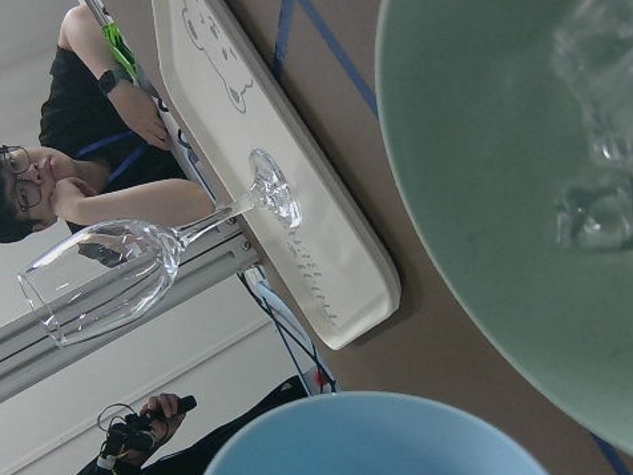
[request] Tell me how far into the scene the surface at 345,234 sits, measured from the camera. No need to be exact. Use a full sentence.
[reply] The surface at 345,234 is at a depth of 0.41 m.
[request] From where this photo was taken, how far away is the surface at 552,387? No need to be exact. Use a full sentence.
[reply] Relative to the camera, the surface at 552,387 sits at a depth of 0.17 m.
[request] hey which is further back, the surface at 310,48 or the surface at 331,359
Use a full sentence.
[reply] Comparing how far the surface at 310,48 and the surface at 331,359 are from the camera, the farther is the surface at 331,359.
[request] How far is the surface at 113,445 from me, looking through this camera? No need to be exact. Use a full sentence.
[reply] The surface at 113,445 has a depth from the camera of 1.17 m.
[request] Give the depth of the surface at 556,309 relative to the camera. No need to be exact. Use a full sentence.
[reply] Seen from the camera, the surface at 556,309 lies at a depth of 0.18 m.
